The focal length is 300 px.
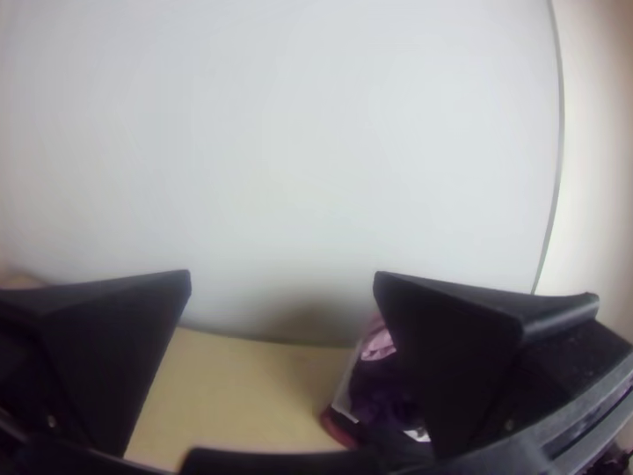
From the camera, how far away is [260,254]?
66.3 cm

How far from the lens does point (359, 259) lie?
25.95 inches

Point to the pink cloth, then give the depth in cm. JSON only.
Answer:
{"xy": [378, 342], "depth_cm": 35.0}

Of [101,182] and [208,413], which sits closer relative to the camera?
[208,413]

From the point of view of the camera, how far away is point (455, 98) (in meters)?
0.536

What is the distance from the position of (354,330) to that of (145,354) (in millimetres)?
695

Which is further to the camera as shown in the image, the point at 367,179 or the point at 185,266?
the point at 185,266

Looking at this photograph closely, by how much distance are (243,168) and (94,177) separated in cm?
42.0

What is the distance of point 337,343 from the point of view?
0.737 m

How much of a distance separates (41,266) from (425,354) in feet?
3.868

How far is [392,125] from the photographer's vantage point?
562 mm

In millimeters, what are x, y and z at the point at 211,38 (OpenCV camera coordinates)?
(-216, -418, 509)

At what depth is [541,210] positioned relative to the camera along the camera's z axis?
60.5 centimetres

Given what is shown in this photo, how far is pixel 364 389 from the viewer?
1.117ft

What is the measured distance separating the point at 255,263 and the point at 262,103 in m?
0.348

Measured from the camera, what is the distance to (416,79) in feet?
1.733

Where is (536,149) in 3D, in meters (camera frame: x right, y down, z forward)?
(0.533, -0.187, 0.557)

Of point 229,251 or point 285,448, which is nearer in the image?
point 285,448
